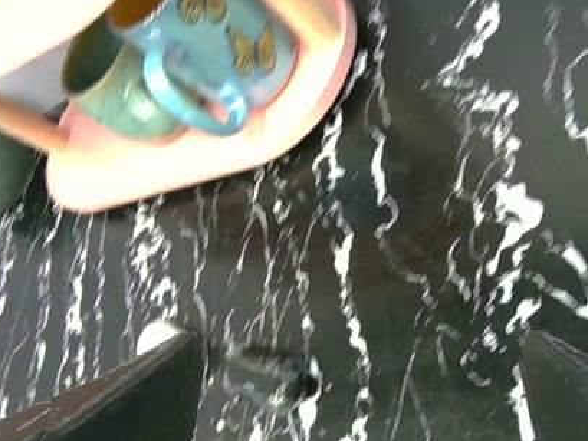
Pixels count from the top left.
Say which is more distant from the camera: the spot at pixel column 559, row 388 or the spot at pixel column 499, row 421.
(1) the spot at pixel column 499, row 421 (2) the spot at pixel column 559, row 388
(1) the spot at pixel column 499, row 421
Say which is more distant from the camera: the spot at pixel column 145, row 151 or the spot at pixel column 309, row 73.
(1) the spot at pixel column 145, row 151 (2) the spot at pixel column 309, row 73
(1) the spot at pixel column 145, row 151
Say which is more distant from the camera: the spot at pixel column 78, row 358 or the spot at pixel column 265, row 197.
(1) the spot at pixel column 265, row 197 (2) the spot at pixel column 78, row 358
(2) the spot at pixel column 78, row 358
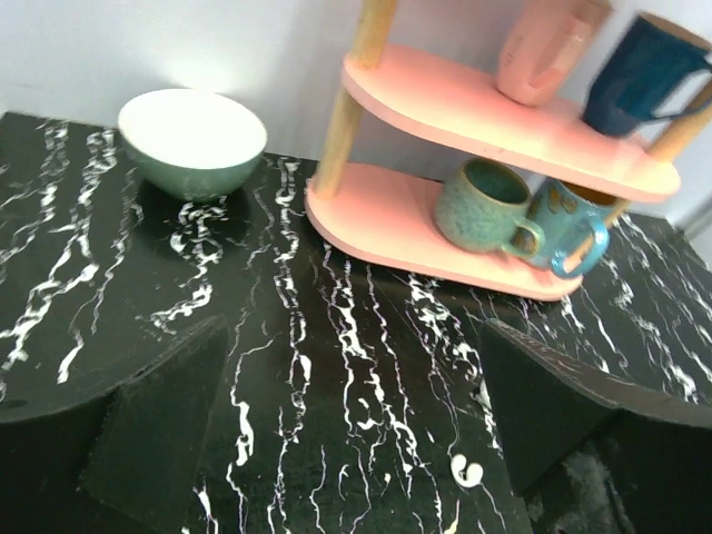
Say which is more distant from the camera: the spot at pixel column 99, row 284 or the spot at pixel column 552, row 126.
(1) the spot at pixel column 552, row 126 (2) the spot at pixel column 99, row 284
(1) the spot at pixel column 552, row 126
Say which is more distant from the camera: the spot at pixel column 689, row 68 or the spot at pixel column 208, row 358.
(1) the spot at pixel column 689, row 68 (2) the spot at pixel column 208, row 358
(1) the spot at pixel column 689, row 68
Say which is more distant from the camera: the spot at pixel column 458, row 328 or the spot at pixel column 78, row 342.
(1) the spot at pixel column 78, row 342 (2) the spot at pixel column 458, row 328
(2) the spot at pixel column 458, row 328
